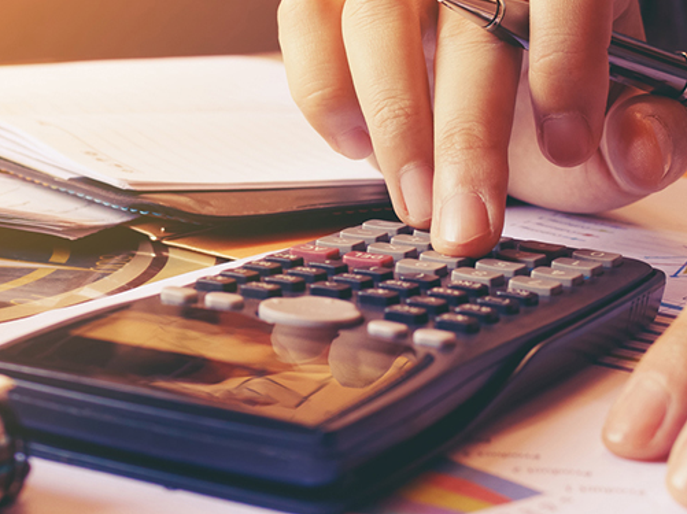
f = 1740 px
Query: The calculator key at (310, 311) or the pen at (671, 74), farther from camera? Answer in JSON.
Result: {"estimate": "pen"}
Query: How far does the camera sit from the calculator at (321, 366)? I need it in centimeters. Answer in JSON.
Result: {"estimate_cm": 31.8}
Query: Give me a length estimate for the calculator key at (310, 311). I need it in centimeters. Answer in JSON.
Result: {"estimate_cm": 2.0}
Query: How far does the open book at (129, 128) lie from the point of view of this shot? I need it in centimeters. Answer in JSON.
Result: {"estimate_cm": 50.0}
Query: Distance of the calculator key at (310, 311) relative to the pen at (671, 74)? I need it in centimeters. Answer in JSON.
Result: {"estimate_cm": 14.6}
